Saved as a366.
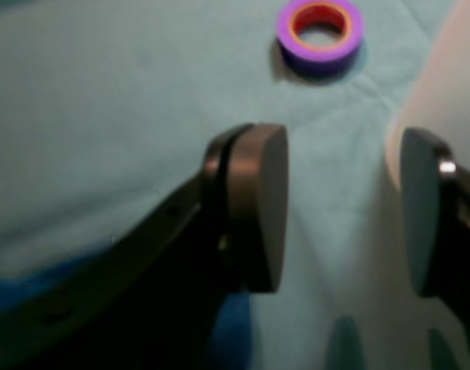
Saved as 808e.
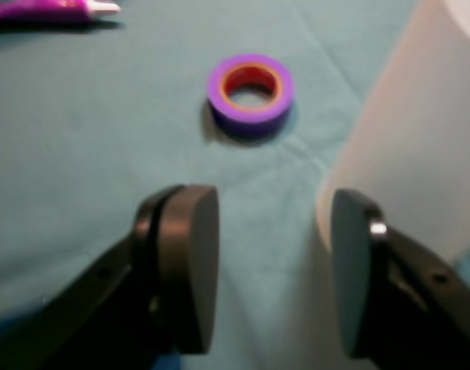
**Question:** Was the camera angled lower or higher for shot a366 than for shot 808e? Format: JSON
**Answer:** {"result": "lower"}

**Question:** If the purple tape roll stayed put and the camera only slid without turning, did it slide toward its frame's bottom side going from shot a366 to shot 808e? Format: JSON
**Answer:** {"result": "no"}

